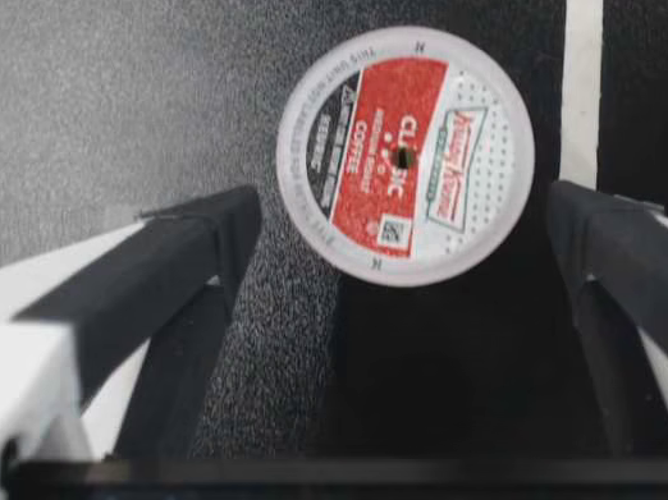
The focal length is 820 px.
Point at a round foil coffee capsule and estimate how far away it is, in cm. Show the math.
Position in the image: (406, 148)
Opposite edges: (405, 27), (405, 285)
Apparent span = 285 − 27 = 258 px
Real span ≈ 5.2 cm
Distance from the camera = focal length × real span ÷ apparent span = 820 × 5.2 ÷ 258 = 16.5 cm
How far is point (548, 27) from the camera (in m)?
0.20
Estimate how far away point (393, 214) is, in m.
0.16
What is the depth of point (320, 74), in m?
0.17
